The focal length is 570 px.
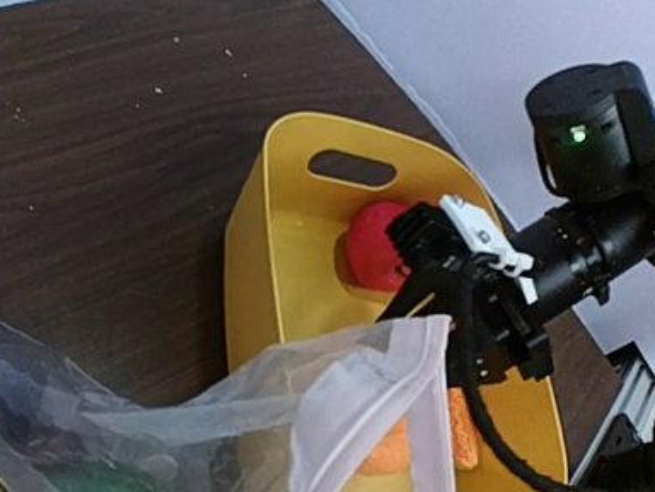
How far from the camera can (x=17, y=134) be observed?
414 mm

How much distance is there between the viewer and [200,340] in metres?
0.41

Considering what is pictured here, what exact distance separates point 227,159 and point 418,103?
13.54 inches

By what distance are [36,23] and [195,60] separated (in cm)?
16.8

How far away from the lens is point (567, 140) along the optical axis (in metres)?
0.28

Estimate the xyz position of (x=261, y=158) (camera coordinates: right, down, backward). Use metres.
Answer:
(-0.042, -0.057, -0.365)

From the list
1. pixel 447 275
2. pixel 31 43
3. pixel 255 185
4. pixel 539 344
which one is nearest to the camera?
pixel 447 275

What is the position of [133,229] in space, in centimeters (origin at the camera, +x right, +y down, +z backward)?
(-14.9, -1.3, -42.5)

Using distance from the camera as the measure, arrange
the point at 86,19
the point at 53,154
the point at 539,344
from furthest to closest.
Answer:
the point at 86,19
the point at 53,154
the point at 539,344

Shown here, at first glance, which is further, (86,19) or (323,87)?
(323,87)

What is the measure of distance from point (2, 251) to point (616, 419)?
64.3cm

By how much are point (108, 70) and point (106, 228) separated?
17.6cm

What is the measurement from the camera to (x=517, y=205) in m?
0.73

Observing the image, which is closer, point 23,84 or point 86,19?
point 23,84

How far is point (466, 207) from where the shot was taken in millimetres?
275

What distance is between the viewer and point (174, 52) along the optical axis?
1.814 feet

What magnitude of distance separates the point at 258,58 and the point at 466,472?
469mm

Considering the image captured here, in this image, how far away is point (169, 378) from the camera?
37.8 centimetres

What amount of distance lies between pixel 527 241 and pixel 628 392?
45.4 centimetres

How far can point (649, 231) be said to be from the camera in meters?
0.30

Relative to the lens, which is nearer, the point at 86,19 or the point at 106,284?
the point at 106,284

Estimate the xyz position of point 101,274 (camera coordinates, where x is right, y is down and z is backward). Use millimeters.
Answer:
(-163, 20, -393)

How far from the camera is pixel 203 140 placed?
0.51m
